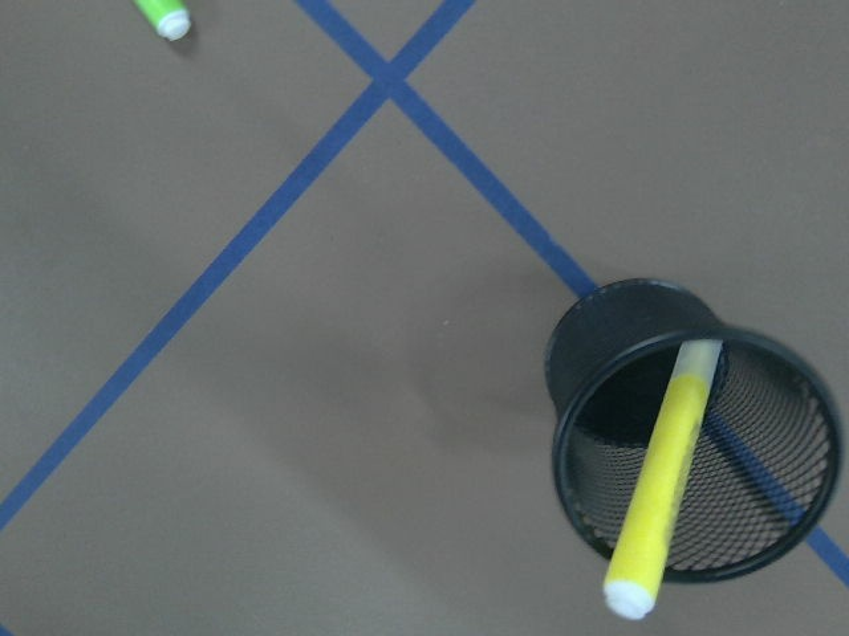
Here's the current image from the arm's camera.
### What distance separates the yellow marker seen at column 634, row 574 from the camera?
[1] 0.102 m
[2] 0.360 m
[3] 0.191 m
[3] 0.191 m

